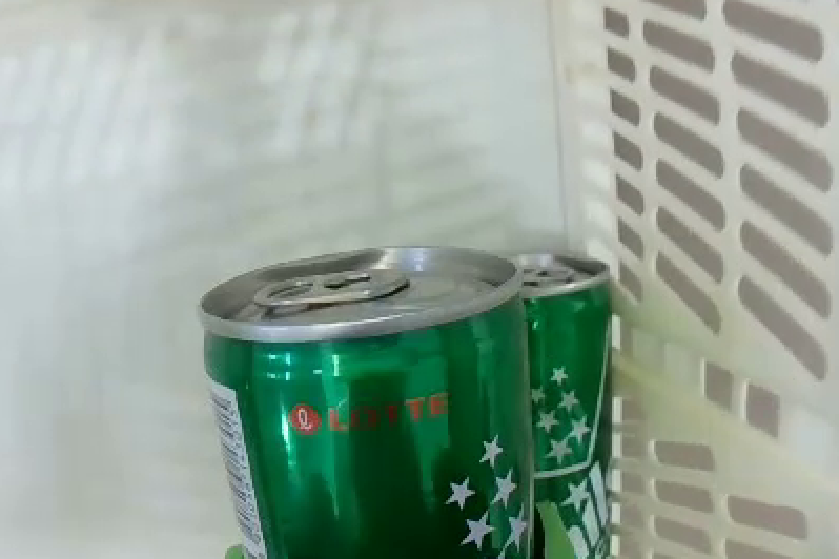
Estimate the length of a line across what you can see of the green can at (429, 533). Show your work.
Real size ~ 4.5 cm
Opposite edges: (245, 549), (530, 525)
Size in pixels = sqrt((530 - 245)**2 + (549 - 525)**2) = 286 px
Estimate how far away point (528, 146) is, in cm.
22.2
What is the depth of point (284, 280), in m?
0.13
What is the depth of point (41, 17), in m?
0.20
